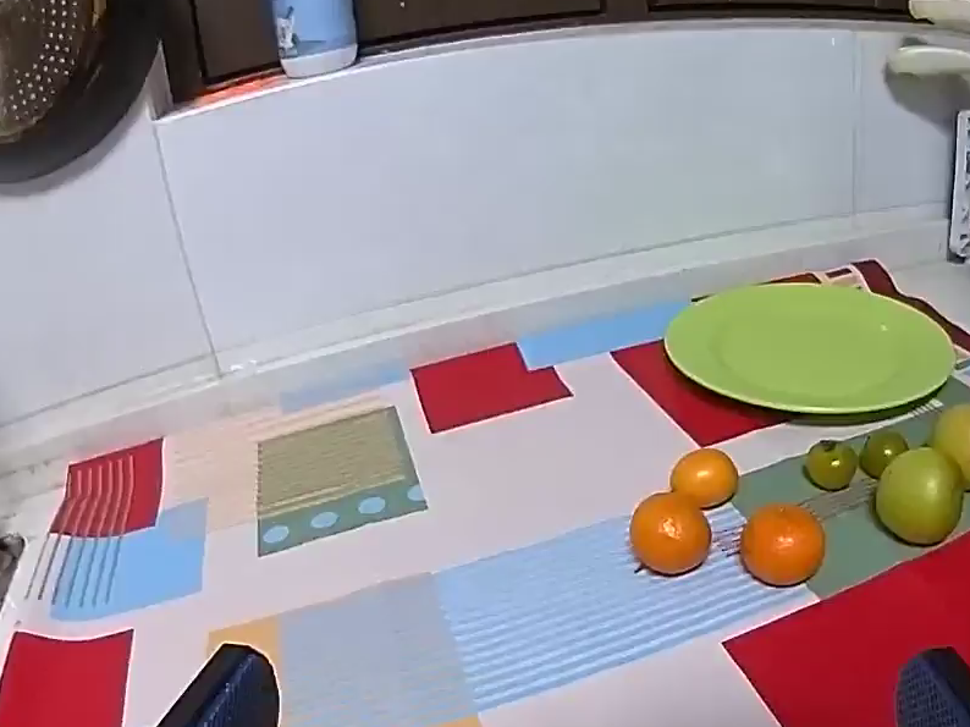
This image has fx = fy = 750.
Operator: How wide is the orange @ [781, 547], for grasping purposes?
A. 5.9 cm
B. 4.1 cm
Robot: B.
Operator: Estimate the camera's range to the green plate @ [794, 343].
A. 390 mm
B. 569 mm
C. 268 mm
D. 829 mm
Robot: B.
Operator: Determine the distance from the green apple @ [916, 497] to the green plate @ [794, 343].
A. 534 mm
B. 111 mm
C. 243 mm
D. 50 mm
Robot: C.
